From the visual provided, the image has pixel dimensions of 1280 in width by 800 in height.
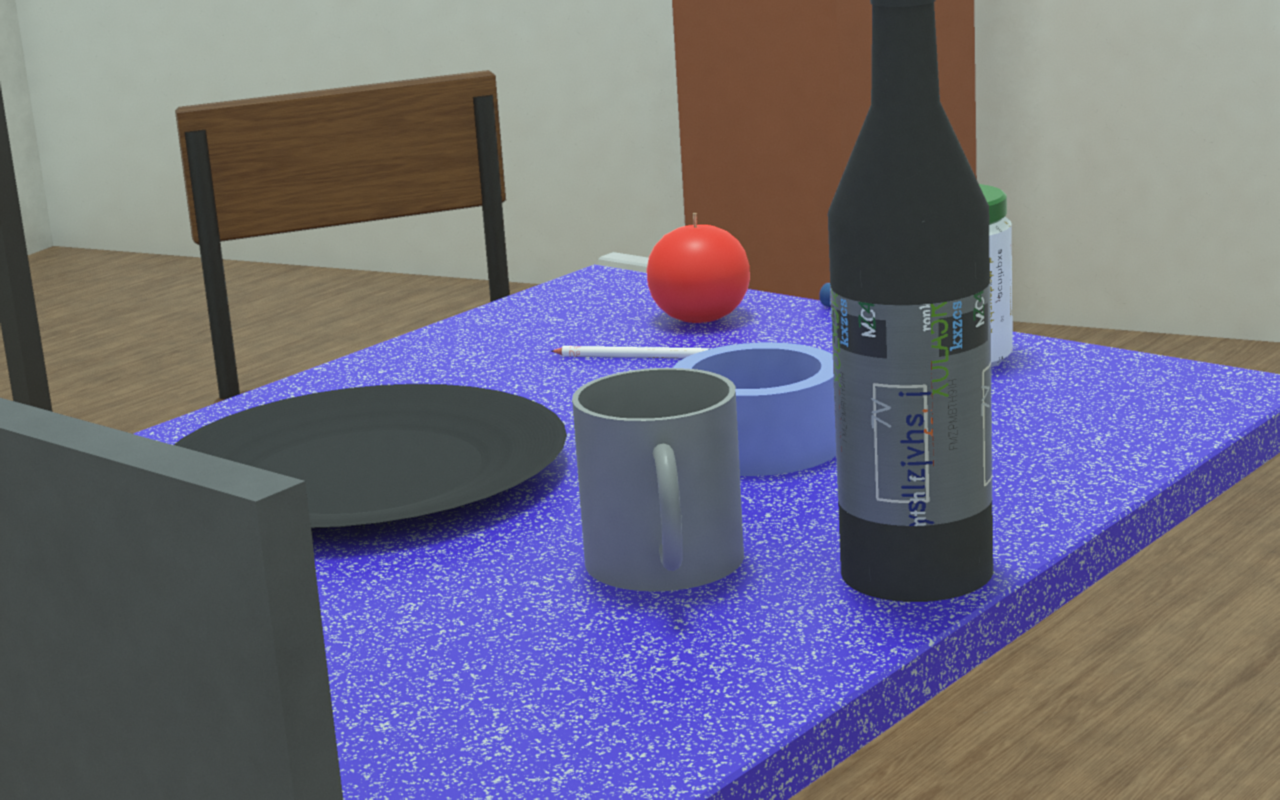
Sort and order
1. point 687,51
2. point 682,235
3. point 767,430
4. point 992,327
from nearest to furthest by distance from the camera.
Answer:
point 767,430, point 992,327, point 682,235, point 687,51

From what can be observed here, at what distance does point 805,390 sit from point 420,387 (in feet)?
0.901

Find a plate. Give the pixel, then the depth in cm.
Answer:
(390,447), 129.8 cm

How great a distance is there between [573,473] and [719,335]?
269mm

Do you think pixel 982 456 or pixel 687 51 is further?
pixel 687 51

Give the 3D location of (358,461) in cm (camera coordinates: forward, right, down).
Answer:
(127.8, -16.6, 3.6)

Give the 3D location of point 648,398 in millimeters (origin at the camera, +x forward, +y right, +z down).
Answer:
(1132, 4, -1)

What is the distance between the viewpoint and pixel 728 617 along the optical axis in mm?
1046

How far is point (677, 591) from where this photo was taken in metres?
1.079

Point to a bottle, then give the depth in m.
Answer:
(911, 334), 1.006 m

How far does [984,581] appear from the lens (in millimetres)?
1062

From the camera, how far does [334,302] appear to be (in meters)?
5.006

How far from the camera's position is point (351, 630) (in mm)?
1060

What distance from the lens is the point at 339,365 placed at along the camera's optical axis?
1.474m

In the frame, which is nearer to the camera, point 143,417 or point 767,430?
point 767,430

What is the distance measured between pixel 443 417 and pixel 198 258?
4.282m

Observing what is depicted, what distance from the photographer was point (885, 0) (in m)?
0.982

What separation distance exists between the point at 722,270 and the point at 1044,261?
308.7 cm

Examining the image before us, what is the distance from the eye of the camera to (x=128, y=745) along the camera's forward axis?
74.6 cm
